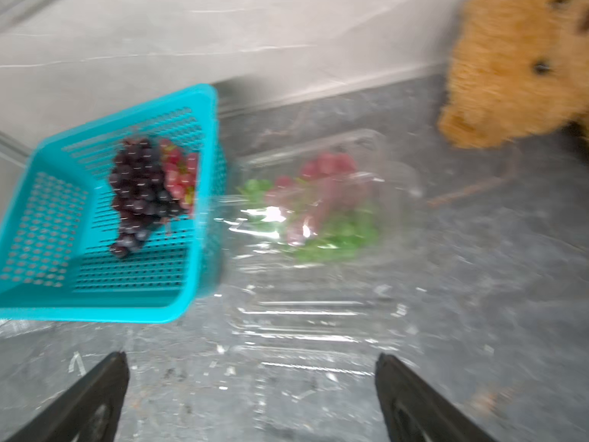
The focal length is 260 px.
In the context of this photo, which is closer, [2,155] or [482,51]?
[482,51]

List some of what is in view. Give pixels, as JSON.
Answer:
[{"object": "clear container", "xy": [393, 180]}]

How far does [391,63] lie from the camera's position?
1.163 feet

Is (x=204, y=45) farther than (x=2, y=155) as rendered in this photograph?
No

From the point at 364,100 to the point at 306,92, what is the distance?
0.286ft

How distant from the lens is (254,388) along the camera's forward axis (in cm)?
27.5

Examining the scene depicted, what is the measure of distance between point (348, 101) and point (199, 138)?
21.7 cm

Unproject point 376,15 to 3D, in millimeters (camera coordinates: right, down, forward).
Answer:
(89, -216, 305)

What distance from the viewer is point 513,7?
0.268 m

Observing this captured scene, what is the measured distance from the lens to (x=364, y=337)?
0.273m

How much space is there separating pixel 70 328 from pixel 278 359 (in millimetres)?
334

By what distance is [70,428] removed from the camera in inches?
2.04

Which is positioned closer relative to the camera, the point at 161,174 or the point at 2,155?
the point at 161,174

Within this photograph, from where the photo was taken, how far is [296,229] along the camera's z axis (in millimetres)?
259

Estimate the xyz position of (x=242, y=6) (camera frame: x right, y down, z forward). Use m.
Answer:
(-0.065, -0.244, 0.304)

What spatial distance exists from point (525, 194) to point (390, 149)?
0.430 feet

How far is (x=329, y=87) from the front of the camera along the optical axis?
39.1 centimetres

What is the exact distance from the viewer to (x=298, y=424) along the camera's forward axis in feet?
0.842
